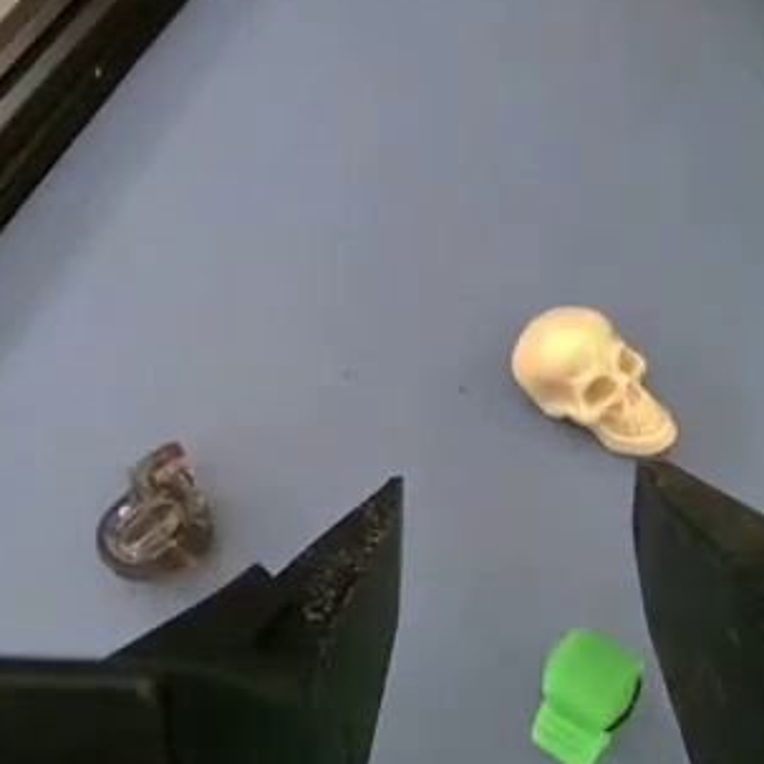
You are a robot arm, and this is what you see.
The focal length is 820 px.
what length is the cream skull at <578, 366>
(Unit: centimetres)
3.4
